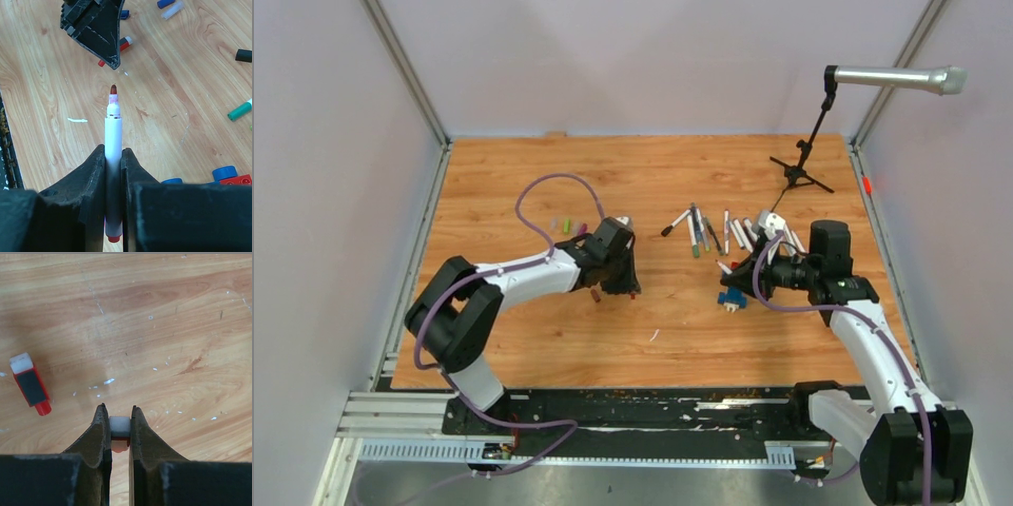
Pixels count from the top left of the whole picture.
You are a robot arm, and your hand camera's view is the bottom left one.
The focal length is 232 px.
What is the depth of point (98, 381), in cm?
16.7
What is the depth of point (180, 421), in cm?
21.7
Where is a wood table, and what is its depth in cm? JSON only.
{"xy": [172, 318], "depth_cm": 17.0}
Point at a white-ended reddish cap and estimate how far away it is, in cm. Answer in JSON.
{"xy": [120, 431], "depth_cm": 10.9}
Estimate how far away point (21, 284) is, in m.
0.125
